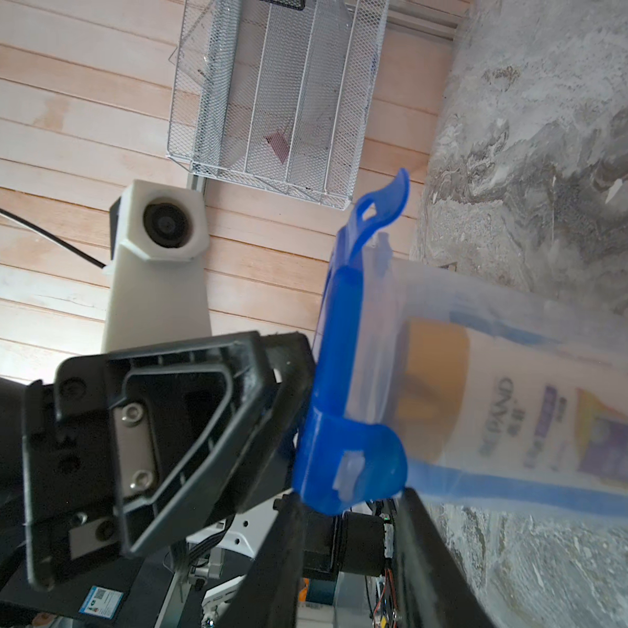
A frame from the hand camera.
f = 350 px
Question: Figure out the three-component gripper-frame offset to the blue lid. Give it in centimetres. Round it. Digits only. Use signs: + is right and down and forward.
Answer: 0, -1, 0

